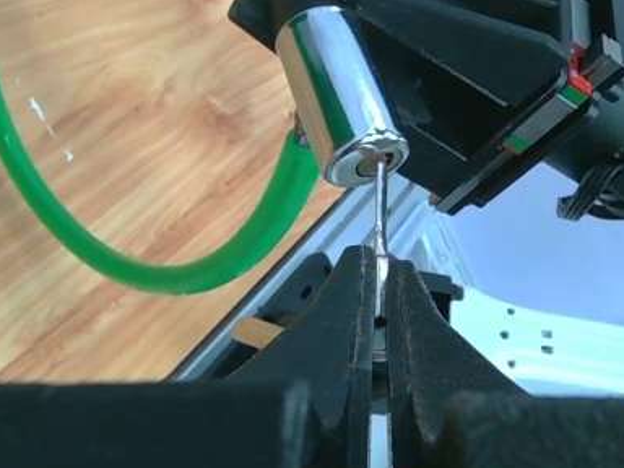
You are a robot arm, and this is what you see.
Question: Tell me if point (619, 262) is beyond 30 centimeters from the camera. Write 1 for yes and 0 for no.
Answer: 1

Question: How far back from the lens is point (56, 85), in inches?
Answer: 17.1 inches

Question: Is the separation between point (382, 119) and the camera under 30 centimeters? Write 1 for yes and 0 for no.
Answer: 1

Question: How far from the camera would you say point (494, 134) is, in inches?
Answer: 7.6 inches

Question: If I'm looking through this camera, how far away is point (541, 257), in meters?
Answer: 0.752 meters

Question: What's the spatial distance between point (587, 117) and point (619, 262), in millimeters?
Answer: 589 millimeters

